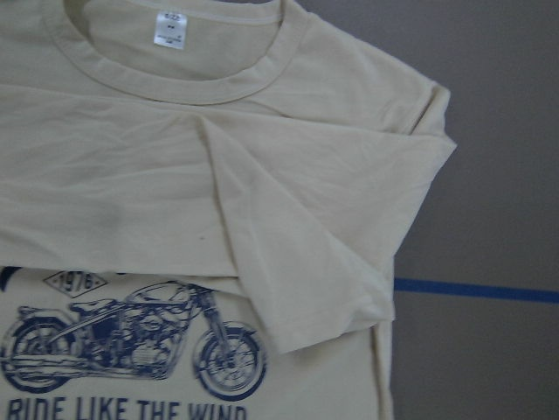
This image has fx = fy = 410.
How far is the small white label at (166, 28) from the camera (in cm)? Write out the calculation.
True span ≈ 2.2 cm
Edges: (155, 27), (185, 32)
Span in pixels = √((185 - 155)² + (32 - 27)²) = 30 px
Distance from the camera = focal length × true span / span in pixels = 410 × 2.2 / 30 = 30.1 cm
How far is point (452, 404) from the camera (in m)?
0.322
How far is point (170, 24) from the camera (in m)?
0.298
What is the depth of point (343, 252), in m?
0.303
